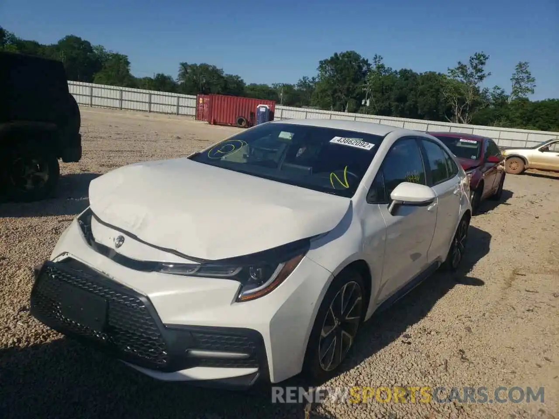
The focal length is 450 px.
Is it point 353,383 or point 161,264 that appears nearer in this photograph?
point 161,264

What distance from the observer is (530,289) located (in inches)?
199

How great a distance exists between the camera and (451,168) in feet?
16.2

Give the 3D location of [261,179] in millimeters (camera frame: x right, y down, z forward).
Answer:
(-129, -218, 3244)

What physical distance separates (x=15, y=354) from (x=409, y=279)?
9.68ft

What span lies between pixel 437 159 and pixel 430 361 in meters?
2.13

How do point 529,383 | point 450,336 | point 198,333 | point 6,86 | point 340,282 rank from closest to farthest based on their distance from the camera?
point 198,333 < point 340,282 < point 529,383 < point 450,336 < point 6,86

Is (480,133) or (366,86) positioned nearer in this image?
(480,133)

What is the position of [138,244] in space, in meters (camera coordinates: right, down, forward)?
(-0.75, 0.19, 2.38)

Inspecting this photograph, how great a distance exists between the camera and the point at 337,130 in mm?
3791

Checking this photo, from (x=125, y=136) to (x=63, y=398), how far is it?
14.4 metres

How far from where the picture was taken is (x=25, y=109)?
237 inches

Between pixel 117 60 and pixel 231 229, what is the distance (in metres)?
83.3

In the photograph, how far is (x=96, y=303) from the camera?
7.52 ft

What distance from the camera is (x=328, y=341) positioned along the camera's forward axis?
273 centimetres

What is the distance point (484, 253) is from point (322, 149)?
390 cm

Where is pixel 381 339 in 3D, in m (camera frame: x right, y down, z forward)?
(0.80, 1.02, 3.50)

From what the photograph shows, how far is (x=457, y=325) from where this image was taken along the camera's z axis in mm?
3943

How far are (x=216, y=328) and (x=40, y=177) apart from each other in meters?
5.14

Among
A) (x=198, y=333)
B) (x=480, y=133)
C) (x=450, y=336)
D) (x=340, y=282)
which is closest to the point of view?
(x=198, y=333)

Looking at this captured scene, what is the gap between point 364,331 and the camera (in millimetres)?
3598

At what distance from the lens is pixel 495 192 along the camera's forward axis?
10258 mm

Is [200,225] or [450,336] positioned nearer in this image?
[200,225]
